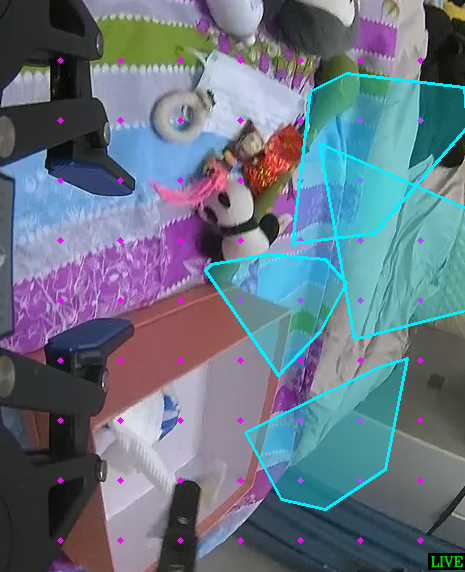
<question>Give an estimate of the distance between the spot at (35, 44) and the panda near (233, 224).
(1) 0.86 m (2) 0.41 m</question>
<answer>(2) 0.41 m</answer>
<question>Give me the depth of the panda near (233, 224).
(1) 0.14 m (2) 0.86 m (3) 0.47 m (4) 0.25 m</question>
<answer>(3) 0.47 m</answer>
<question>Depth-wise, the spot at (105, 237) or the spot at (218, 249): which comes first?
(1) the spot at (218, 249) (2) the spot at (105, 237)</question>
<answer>(2) the spot at (105, 237)</answer>
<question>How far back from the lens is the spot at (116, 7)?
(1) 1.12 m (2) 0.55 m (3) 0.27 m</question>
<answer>(3) 0.27 m</answer>
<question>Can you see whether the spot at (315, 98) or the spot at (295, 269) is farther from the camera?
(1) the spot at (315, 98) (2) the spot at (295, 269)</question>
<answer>(2) the spot at (295, 269)</answer>
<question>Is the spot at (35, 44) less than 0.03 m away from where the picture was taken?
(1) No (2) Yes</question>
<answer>(1) No</answer>
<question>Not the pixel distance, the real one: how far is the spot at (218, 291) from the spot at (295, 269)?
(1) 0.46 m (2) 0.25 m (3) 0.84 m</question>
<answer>(2) 0.25 m</answer>
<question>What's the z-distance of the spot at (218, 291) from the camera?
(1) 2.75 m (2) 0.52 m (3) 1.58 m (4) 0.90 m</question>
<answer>(2) 0.52 m</answer>
